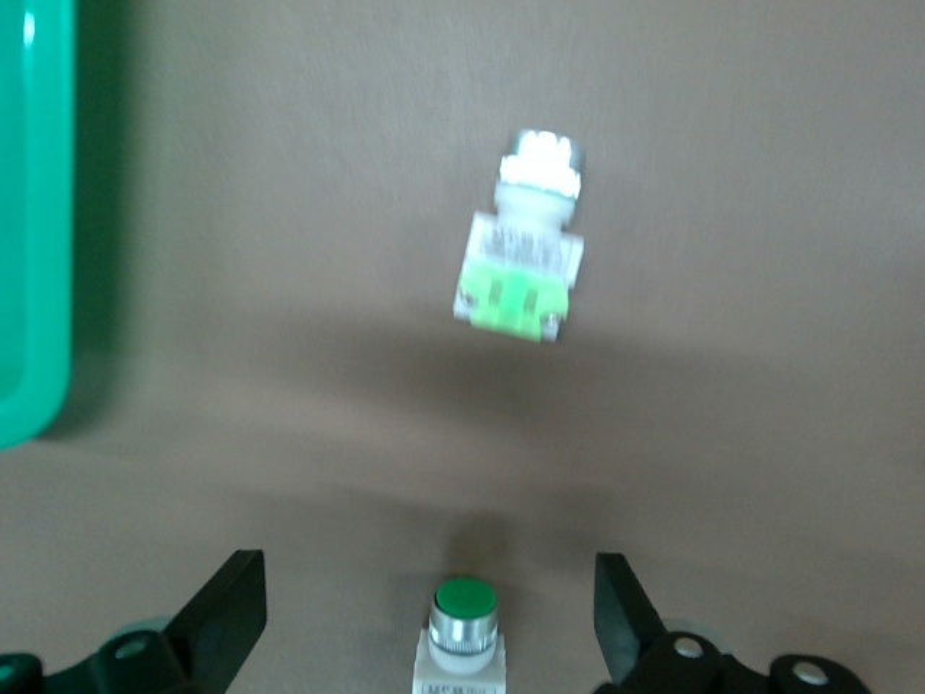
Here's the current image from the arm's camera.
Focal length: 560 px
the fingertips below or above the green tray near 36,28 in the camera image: below
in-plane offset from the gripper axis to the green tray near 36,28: 11 cm to the left / 16 cm up
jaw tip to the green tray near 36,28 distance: 19 cm
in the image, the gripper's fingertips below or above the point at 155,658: above
